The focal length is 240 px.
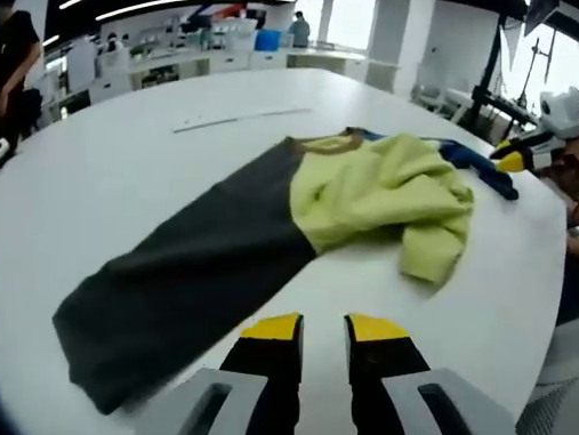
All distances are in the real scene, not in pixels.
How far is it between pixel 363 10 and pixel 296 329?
5751 mm

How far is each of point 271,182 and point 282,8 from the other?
21.092 feet

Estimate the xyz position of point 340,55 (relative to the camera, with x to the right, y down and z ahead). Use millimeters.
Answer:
(585, -2060, 2505)

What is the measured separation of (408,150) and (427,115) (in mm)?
482

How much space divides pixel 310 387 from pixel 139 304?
5.24 inches

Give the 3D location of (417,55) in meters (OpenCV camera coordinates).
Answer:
(2.076, -2.791, 2.983)

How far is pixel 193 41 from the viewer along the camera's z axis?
13.693 feet

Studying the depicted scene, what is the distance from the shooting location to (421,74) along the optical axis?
290.3 cm

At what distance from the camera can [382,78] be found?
3.26m

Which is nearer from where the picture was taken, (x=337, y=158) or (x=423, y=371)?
(x=423, y=371)

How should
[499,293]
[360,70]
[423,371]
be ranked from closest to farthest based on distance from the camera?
[423,371] < [499,293] < [360,70]

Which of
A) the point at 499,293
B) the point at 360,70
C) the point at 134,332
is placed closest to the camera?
the point at 134,332

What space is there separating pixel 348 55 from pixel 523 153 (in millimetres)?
3304

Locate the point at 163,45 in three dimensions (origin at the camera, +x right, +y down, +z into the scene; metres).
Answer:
(-3.119, -3.916, 3.974)

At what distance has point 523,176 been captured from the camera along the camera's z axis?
1.196ft

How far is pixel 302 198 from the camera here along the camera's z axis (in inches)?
9.38

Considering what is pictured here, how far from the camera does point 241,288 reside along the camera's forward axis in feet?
0.56

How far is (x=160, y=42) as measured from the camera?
389.5cm

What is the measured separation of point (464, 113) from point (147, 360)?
7.562 ft

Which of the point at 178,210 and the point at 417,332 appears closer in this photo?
the point at 417,332

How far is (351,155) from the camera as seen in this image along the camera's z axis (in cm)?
32.4

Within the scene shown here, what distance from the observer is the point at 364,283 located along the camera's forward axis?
0.580 ft

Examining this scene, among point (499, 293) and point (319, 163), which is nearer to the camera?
point (499, 293)
